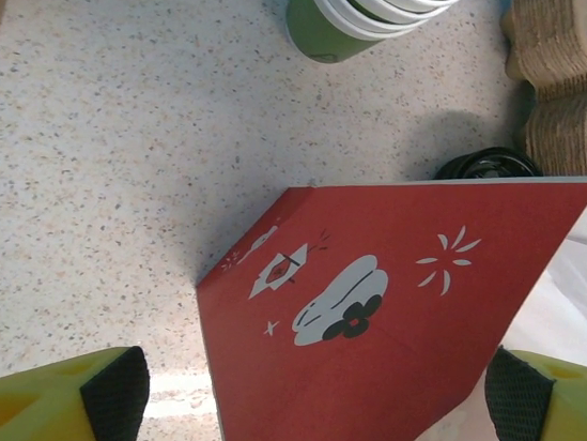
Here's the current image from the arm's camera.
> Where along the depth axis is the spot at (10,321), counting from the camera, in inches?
11.7 inches.
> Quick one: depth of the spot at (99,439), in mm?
77 millimetres.
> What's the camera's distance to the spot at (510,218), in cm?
11.4 centimetres.
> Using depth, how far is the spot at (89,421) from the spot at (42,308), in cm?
27.2 centimetres.
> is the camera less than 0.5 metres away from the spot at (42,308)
Yes.
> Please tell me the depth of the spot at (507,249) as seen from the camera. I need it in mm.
108 millimetres.
